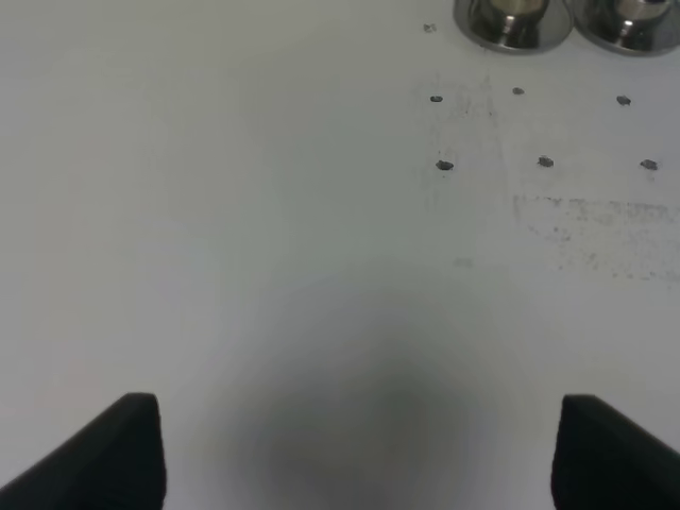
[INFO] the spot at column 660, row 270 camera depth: 384mm
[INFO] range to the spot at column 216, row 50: 497mm
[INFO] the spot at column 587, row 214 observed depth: 409mm
